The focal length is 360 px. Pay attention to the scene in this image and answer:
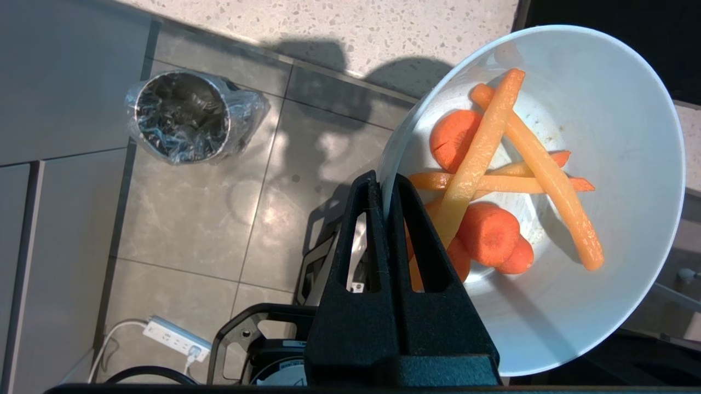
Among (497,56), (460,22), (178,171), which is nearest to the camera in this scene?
(497,56)

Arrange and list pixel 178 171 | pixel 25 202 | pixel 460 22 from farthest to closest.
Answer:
1. pixel 178 171
2. pixel 25 202
3. pixel 460 22

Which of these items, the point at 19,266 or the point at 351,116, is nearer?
the point at 19,266

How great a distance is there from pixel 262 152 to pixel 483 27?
873mm

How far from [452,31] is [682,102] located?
0.218 metres

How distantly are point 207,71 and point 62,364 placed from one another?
2.721ft

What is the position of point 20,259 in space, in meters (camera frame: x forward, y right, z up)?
(0.617, -0.571, -0.099)

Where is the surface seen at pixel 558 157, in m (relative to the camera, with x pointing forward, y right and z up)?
(0.167, 0.099, 0.021)

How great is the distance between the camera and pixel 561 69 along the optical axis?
0.460 feet

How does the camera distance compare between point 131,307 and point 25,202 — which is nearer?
point 25,202

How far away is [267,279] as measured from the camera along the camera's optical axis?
1146 millimetres

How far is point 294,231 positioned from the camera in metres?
1.125

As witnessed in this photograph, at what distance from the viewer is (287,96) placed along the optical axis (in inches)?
40.61

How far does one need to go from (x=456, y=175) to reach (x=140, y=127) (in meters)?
0.770

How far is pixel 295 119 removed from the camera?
1050 millimetres

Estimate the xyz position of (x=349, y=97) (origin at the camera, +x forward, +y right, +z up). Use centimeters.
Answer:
(105.3, -0.2, 31.1)

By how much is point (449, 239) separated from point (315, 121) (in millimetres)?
961

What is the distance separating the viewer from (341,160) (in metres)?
1.097

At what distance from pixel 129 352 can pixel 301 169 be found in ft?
2.657

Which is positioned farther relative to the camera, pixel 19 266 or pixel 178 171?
pixel 178 171

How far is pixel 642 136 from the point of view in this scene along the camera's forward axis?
140 millimetres

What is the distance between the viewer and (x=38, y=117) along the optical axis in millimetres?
575

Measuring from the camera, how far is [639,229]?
0.148m
